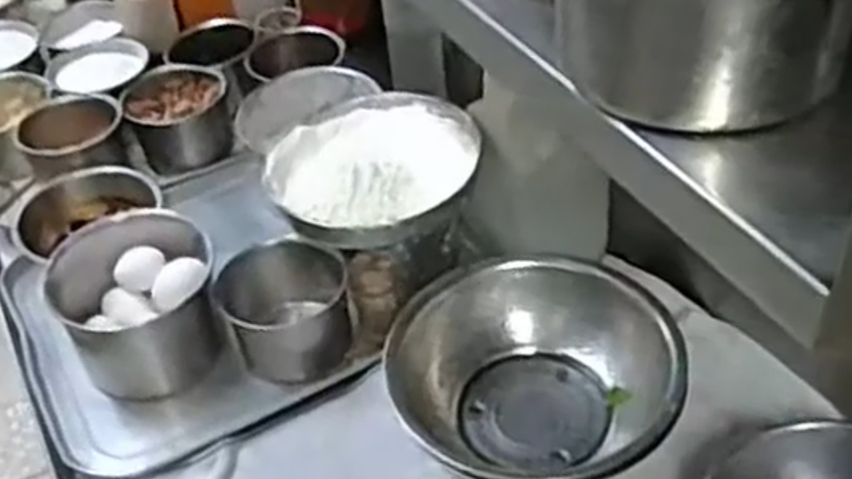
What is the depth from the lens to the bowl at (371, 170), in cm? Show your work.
Edge pixels: (262, 170), (477, 170)
Real size parallel to the image plane ≈ 20.6 cm
Apparent size = 477 - 262 = 215 px
Focal length ≈ 1040 px
Distance from the camera = focal length * real size / apparent size = 1040 * 20.6 / 215 = 99.6 cm
